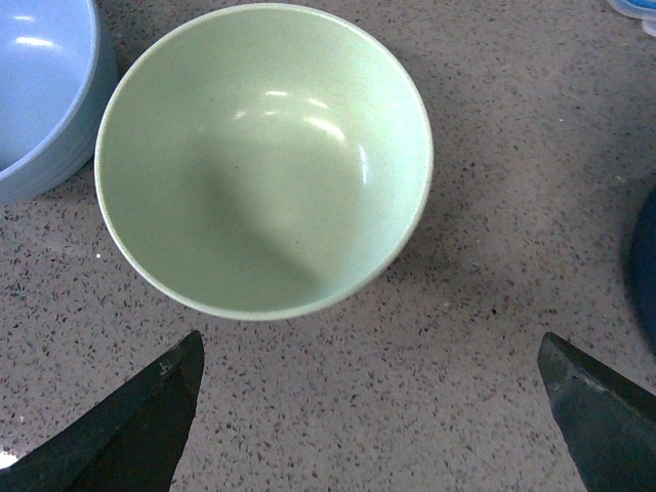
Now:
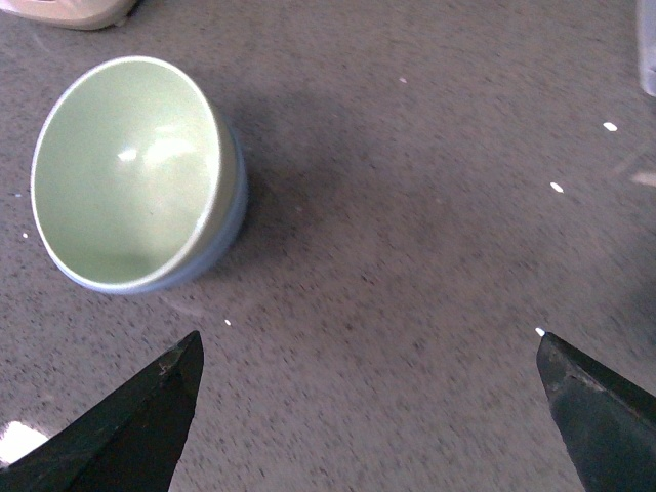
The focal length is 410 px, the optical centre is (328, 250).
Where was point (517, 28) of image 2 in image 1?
out of view
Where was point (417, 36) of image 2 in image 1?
out of view
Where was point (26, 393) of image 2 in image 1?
out of view
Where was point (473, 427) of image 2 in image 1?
[407, 354]
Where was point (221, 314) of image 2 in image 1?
[86, 241]
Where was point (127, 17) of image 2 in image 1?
out of view
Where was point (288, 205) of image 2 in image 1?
hidden
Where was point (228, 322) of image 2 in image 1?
[95, 251]
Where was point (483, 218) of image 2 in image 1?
hidden
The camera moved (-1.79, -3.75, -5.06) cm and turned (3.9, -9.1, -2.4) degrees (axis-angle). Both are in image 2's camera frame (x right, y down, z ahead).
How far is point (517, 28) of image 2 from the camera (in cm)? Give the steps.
Match in image 1: out of view, so can't triangulate
Depth: about 30.4 cm
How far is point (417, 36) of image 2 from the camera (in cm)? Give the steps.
Match in image 1: out of view, so can't triangulate
Depth: about 31.4 cm
